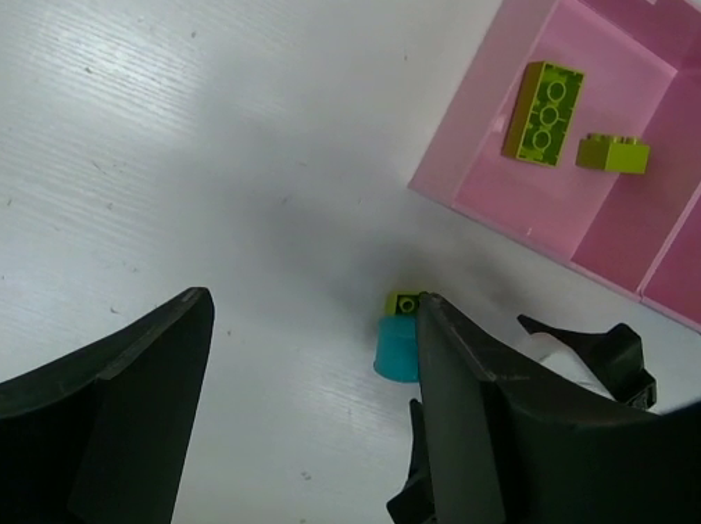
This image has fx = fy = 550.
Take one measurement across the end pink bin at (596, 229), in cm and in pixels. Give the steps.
Actual size ≈ 18.5 cm
Edge pixels: (566, 263), (696, 6)
Size in the image = √((696 − 566)² + (263 − 6)²) = 288 px
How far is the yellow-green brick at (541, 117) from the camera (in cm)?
35.2
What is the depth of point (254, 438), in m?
0.396
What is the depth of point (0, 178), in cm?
32.1
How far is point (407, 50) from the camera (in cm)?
35.2
